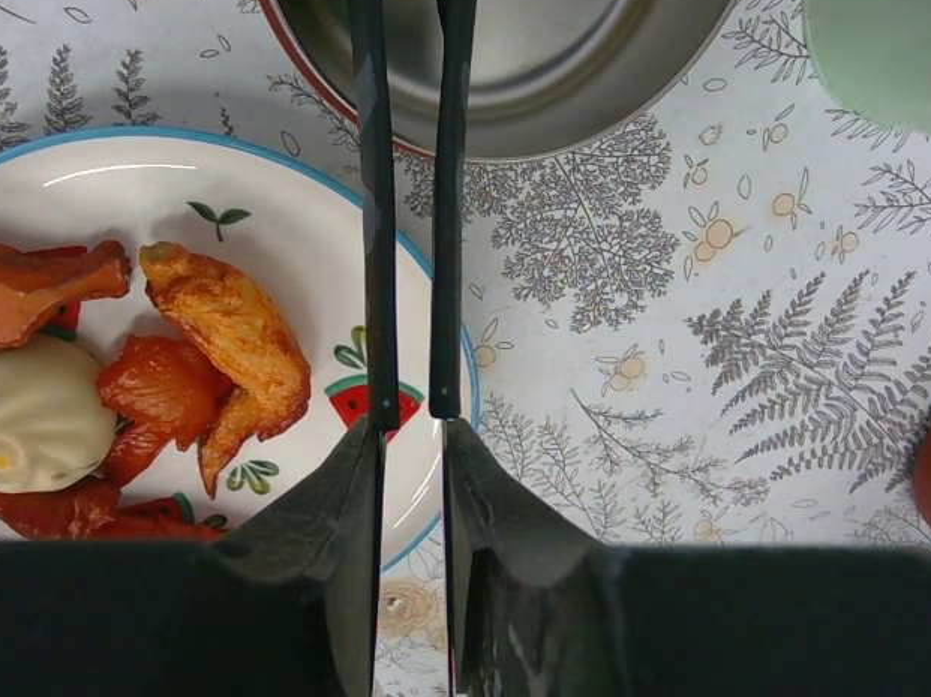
gripper needs to avoid the steel bowl at x=585, y=48 — move left or right?
a) left
b) right
a) left
Direction check: does moving the steel bowl at x=585, y=48 to the plate at x=90, y=186 mean going left or right in the image?
a) right
b) left
b) left
If someone slid the plate at x=90, y=186 over to the steel bowl at x=585, y=48, would it travel up or down in the frame?
a) down
b) up
b) up
